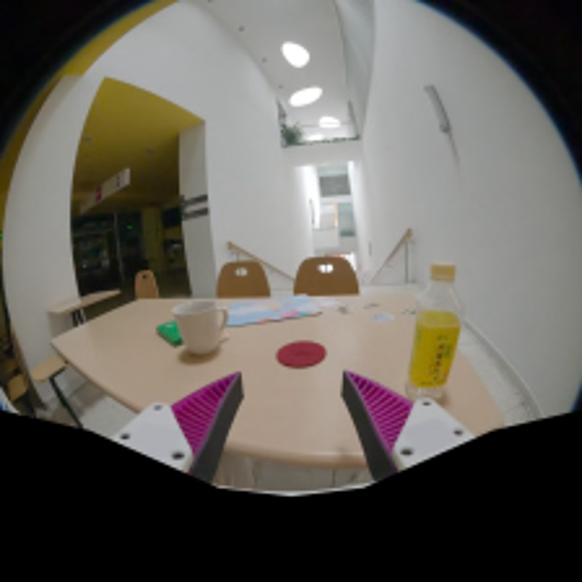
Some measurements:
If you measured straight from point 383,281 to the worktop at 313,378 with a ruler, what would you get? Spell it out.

Five hundred seventeen centimetres

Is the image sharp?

No, it is rather soft and low in resolution.

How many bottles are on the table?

There is one bottle on the table.

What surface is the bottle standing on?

A light wooden table

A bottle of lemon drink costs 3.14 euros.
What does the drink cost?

3.14 euros

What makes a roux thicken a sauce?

The starch in the flour

